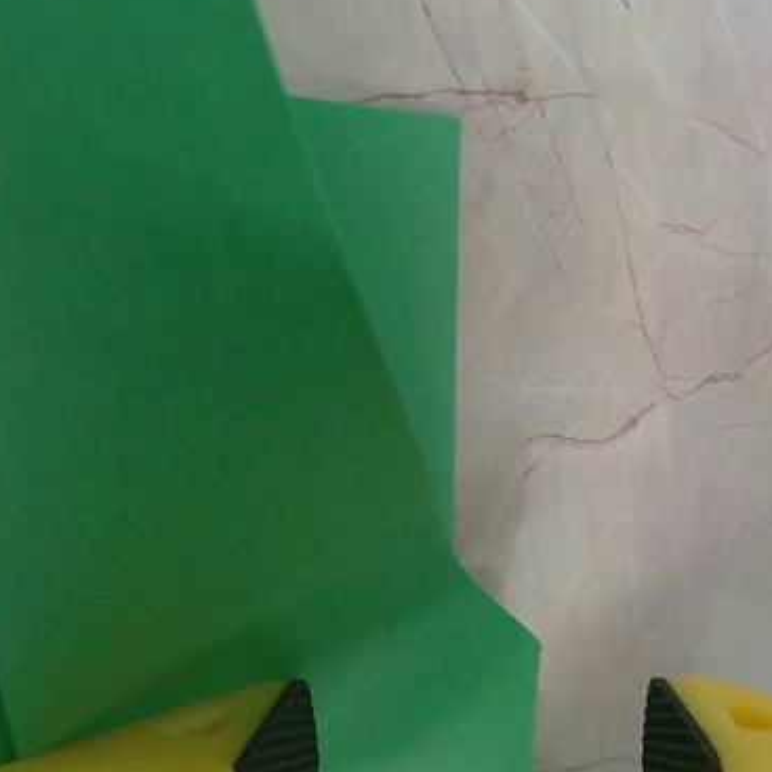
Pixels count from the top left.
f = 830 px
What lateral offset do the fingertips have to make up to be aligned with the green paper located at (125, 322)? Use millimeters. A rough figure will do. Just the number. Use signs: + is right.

-30

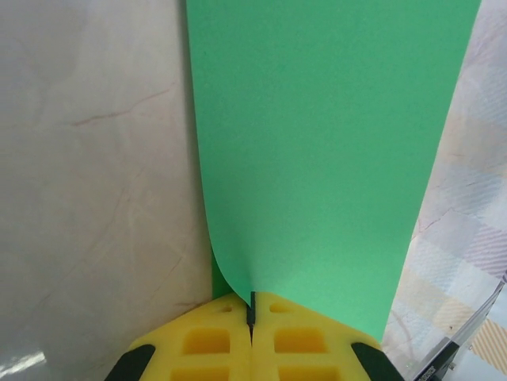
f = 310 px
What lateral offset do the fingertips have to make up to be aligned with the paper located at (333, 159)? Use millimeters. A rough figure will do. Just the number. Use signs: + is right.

25

